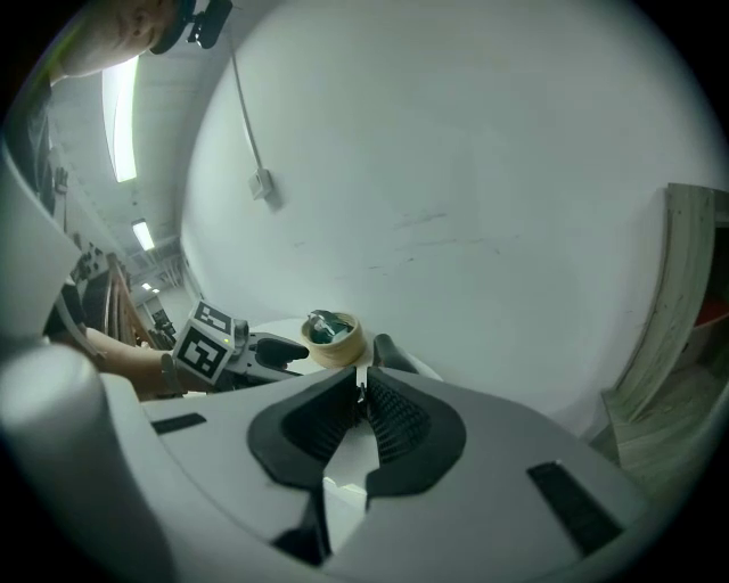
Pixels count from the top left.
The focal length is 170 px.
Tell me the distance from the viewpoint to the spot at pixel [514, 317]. 32.4 centimetres.
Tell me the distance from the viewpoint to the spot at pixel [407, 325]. 49.5 centimetres.
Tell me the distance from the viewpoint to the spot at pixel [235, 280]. 113.0 centimetres.
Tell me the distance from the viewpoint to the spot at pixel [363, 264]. 48.3 centimetres.
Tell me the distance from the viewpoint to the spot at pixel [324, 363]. 41.7 centimetres.
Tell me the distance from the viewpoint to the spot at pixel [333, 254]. 52.2 centimetres.
